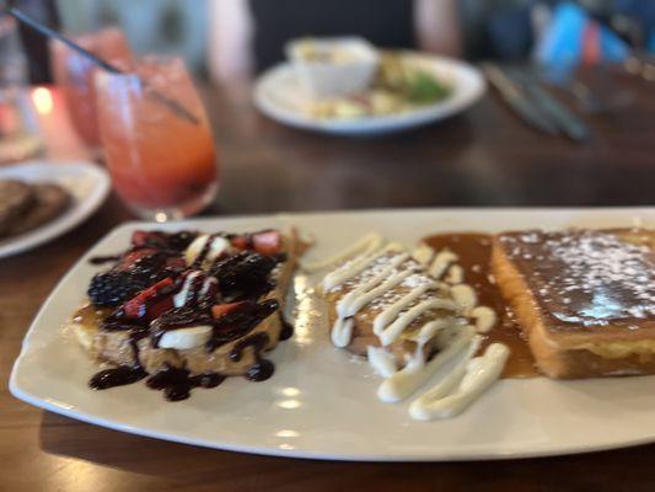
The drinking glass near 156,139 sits 73.4 centimetres from the camera.
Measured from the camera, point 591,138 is 85.8 centimetres away.
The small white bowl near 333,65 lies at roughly 92.4 centimetres from the camera.
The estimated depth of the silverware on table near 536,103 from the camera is 93.1 centimetres.
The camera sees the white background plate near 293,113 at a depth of 90.2 centimetres.
